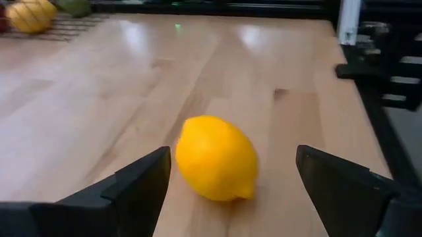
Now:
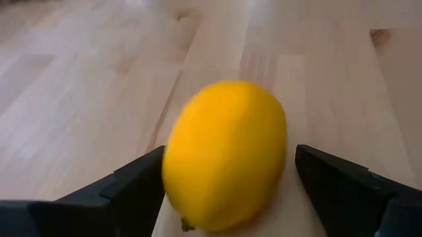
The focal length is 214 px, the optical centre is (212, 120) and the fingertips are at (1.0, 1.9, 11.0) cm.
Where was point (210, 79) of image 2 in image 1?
[162, 109]
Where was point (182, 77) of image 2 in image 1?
[143, 106]
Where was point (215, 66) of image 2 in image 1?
[168, 101]
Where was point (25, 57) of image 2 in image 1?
[29, 81]
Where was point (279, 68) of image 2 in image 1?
[210, 106]
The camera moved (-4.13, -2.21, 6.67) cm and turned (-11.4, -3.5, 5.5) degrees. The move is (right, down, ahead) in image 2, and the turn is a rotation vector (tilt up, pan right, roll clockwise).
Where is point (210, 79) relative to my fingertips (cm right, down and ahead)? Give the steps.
Match in image 1: (162, 109)
Lens distortion: small
Corrected for the turn = (162, 109) rotated by (11.4, 3.5, -5.5) degrees = (172, 70)
Disparity in x = 172 - 210 = -38 px
Pixels from centre = 172 - 212 = -40 px
Depth = (focal length * move right - pixels from centre * move ahead) / disparity = (214 * (-4.13) - (-40) * 6.67) / (-38) = (-883.82 - (-266.8)) / (-38) = -617.02 / (-38) = 16.2 cm
Right of the camera = (x - centre x) * depth / focal length = (210 - 212) * 16.2 / 214 = -0.2 cm
Down from the camera = (y - centre y) * depth / focal length = (79 - 120) * 16.2 / 214 = -3.1 cm
Offset = (right, down, depth) - fingertips = (-0.2, -3.1, 16.2) - (1.0, 1.9, 11.0) = (-1.2, -5.0, 5.2) cm
If I closed now, would that point be between the fingertips? no
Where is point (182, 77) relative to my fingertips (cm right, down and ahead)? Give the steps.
Match in image 1: (143, 106)
Lens distortion: small
Corrected for the turn = (143, 106) rotated by (11.4, 3.5, -5.5) degrees = (152, 69)
Disparity in x = 152 - 182 = -30 px
Pixels from centre = 152 - 212 = -60 px
Depth = (focal length * move right - pixels from centre * move ahead) / disparity = (214 * (-4.13) - (-60) * 6.67) / (-30) = (-883.82 - (-400.2)) / (-30) = -483.62 / (-30) = 16.1 cm
Right of the camera = (x - centre x) * depth / focal length = (182 - 212) * 16.1 / 214 = -2.3 cm
Down from the camera = (y - centre y) * depth / focal length = (77 - 120) * 16.1 / 214 = -3.2 cm
Offset = (right, down, depth) - fingertips = (-2.3, -3.2, 16.1) - (1.0, 1.9, 11.0) = (-3.3, -5.1, 5.1) cm
If I closed now, would that point be between the fingertips? no
